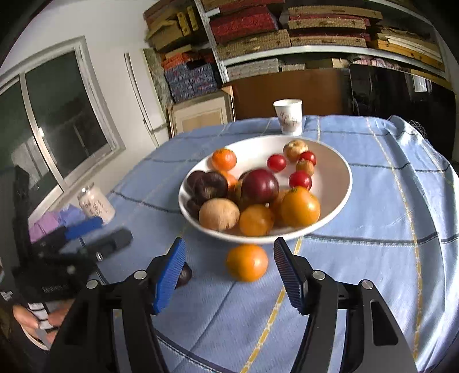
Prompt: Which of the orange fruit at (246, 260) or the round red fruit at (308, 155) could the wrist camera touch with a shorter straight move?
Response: the orange fruit

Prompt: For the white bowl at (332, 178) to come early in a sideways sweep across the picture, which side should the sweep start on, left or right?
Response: right

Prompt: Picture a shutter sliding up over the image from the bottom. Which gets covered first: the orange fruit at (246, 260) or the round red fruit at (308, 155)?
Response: the orange fruit

